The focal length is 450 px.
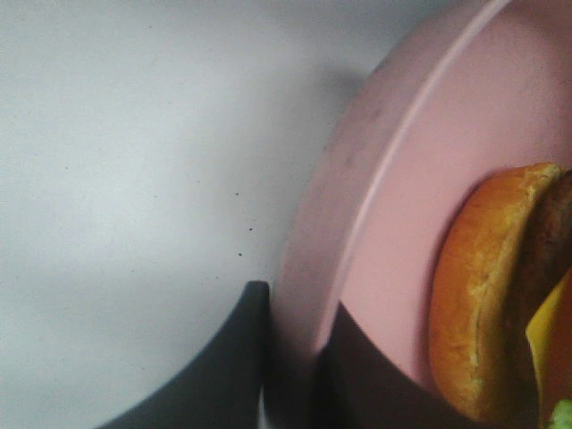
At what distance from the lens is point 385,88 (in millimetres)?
87

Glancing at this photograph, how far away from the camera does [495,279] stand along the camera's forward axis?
13.4cm

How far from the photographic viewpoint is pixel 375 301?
5.17 inches

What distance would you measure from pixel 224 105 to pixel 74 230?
0.084m

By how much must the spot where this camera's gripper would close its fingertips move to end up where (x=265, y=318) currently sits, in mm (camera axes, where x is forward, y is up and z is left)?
(-24, 5, 5)

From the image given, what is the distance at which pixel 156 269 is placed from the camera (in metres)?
0.204

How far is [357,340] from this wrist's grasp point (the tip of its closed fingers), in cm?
3.5

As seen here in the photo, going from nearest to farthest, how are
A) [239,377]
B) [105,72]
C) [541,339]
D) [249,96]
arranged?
[239,377]
[541,339]
[105,72]
[249,96]

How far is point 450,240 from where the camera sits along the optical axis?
145mm

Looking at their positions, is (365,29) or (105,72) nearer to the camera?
(105,72)

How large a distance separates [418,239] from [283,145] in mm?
110

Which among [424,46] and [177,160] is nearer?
[424,46]

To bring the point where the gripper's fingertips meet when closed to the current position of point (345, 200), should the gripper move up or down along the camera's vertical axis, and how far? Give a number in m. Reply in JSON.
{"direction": "up", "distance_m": 0.031}

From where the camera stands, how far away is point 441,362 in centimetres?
14.3

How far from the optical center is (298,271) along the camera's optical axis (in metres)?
0.085

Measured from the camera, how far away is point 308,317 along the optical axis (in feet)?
0.266

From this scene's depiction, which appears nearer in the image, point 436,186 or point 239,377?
point 239,377

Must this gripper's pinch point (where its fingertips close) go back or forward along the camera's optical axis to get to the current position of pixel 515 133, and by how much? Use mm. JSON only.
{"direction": "forward", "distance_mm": 28}

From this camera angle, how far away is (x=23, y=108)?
16.4 centimetres

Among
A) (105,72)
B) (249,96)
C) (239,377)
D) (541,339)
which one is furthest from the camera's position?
(249,96)

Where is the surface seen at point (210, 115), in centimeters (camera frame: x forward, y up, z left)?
(20.5, 3.8, 3.5)

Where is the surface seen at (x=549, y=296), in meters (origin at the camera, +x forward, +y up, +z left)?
(0.127, -0.027, -0.074)

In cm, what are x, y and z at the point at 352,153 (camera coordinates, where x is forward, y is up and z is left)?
(8.4, 0.9, -1.2)

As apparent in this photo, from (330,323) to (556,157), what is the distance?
12.6 cm

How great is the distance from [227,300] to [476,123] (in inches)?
5.88

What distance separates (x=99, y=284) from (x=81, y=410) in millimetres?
60
